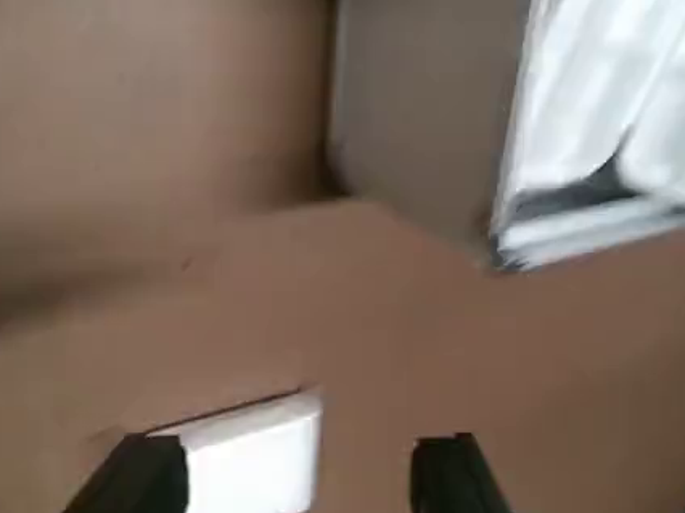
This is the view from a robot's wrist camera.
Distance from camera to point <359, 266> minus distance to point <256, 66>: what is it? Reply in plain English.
Estimated 7.9 centimetres.

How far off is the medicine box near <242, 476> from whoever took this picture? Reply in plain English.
The depth is 33.3 centimetres.

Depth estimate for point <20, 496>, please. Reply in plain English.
Point <20, 496> sits about 29.2 centimetres away.

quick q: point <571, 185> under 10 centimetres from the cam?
nope

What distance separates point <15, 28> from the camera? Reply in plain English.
21.9 centimetres from the camera.

